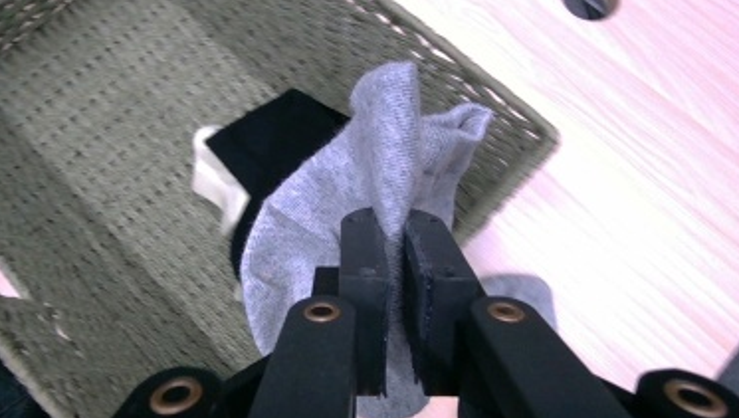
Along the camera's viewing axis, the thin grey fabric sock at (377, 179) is 4.8 inches out.
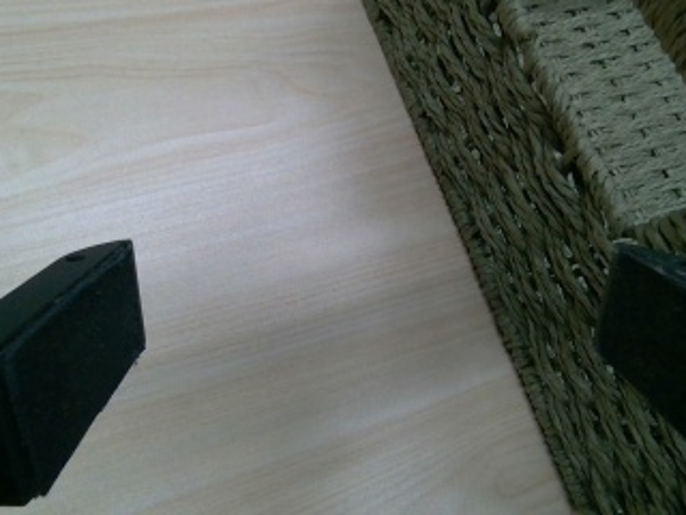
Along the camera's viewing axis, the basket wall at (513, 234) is 6.2 inches out.
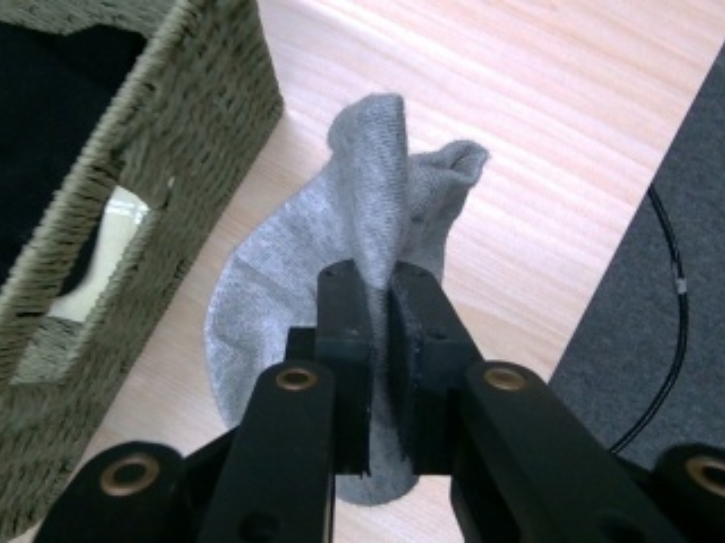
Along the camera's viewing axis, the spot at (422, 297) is 3.9 inches out.
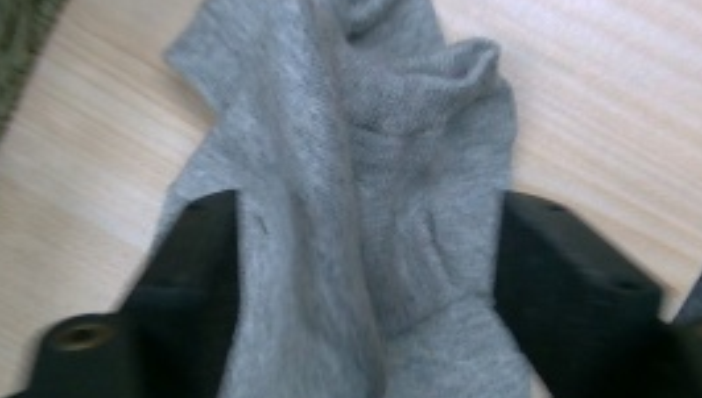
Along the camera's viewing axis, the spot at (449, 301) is 6.5 inches out.
